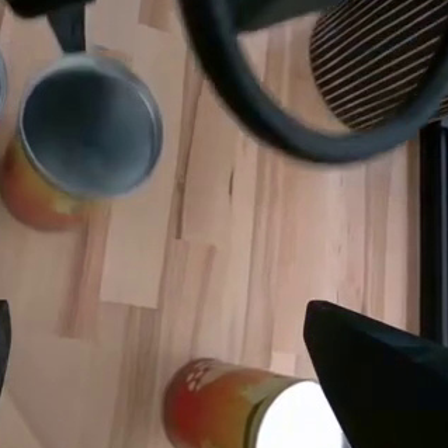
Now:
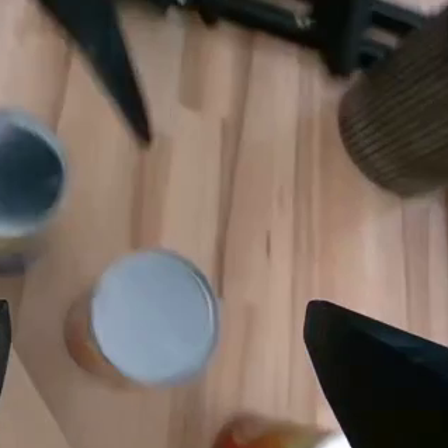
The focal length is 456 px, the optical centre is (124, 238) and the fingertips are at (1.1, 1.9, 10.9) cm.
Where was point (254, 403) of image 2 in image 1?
[210, 350]
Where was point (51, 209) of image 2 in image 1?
out of view
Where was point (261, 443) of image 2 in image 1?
[216, 387]
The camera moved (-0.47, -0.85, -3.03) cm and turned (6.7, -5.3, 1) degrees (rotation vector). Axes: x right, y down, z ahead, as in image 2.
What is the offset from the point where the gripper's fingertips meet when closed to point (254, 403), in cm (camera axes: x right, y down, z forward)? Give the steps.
Match in image 1: (210, 350)
Lens distortion: small
Corrected for the turn = (210, 350) rotated by (-6.7, 5.3, -1) degrees = (261, 410)
Parallax in x = 261 - 254 = 7 px, too small to triangulate
Estimated depth: about 33.4 cm
Right of the camera = (x - centre x) * depth / focal length = (254 - 124) * 33.4 / 456 = 9.5 cm
Down from the camera = (y - centre y) * depth / focal length = (403 - 238) * 33.4 / 456 = 12.1 cm
From the fingertips = (right, down, depth) - fingertips = (9.5, 12.1, 33.4) - (1.1, 1.9, 10.9) = (8.4, 10.2, 22.5) cm
Between the fingers? no
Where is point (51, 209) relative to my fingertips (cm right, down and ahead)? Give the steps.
Match in image 1: out of view, so can't triangulate
Estimated depth: about 23.0 cm
Right of the camera = (x - centre x) * depth / focal length = (51 - 124) * 23.0 / 456 = -3.7 cm
Down from the camera = (y - centre y) * depth / focal length = (209 - 238) * 23.0 / 456 = -1.5 cm
From the fingertips = (right, down, depth) - fingertips = (-3.7, -1.5, 23.0) - (1.1, 1.9, 10.9) = (-4.8, -3.4, 12.1) cm
Between the fingers? no
